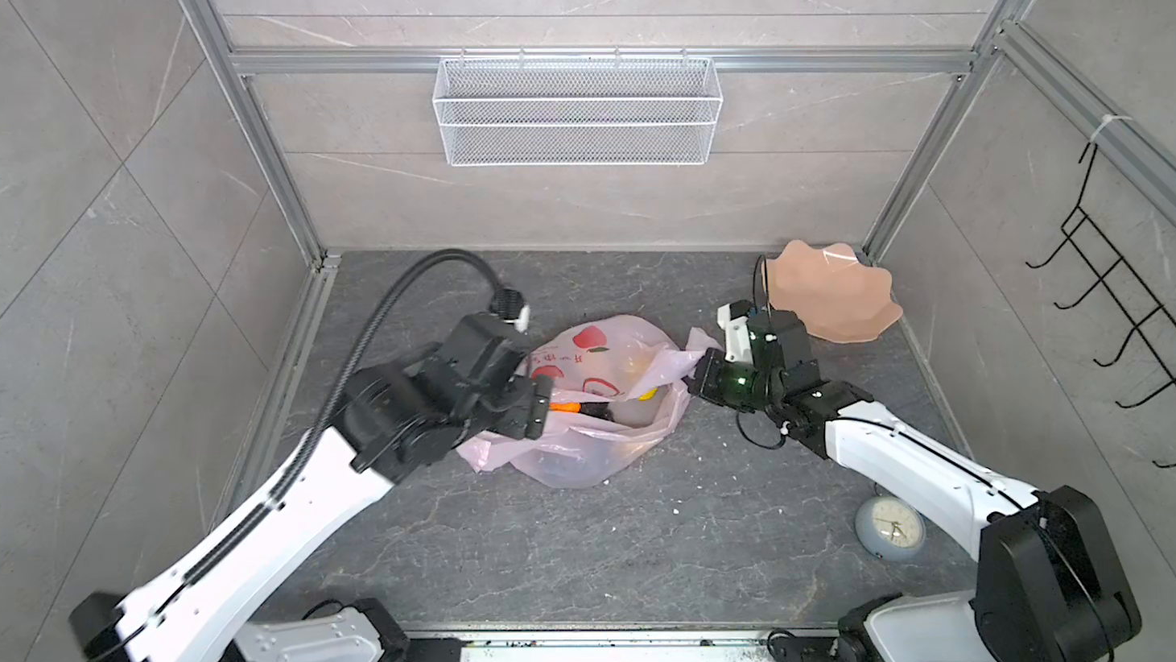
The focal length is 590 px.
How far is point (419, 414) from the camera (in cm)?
43.8
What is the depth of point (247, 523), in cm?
40.8
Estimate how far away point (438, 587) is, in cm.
82.1
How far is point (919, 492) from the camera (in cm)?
51.7
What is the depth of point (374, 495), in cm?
44.2
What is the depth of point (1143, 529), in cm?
70.1
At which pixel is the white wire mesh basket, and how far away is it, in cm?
(654, 121), 95.1 cm
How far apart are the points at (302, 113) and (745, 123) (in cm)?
77.7
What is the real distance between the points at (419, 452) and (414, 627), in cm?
49.2
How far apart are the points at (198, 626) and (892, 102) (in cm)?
116.0
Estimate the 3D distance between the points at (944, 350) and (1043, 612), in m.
0.755
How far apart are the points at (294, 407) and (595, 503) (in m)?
0.539
